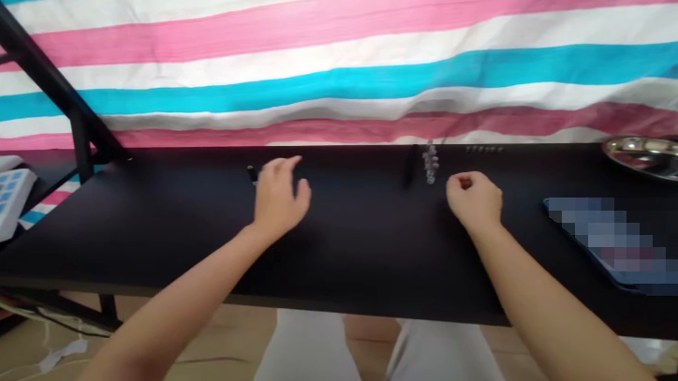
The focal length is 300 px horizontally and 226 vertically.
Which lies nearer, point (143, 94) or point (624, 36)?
point (624, 36)

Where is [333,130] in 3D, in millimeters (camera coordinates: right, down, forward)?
(-13, -161, 586)

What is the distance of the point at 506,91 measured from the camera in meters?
0.51

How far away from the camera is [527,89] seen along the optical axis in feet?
1.64

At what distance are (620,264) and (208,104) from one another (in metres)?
0.68

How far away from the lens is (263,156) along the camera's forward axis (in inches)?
28.55

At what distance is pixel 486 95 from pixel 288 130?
36.0cm

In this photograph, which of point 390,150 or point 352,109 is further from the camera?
point 390,150

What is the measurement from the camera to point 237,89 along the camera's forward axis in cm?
47.9

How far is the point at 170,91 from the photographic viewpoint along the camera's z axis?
48.6 centimetres

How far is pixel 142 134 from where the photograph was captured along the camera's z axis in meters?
0.61

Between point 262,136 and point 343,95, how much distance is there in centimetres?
20.0

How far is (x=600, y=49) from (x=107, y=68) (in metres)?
0.76

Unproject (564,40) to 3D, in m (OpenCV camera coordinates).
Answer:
(0.303, -0.272, 0.420)

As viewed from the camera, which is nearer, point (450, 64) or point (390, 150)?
point (450, 64)

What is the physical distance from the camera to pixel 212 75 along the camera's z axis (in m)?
0.44

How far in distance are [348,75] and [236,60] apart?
0.18 metres

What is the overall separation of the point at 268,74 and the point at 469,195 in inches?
15.02

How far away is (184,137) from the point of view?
0.60m

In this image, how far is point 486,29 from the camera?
16.52 inches

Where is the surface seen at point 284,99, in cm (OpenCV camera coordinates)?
(-10.0, -22.1, 51.7)
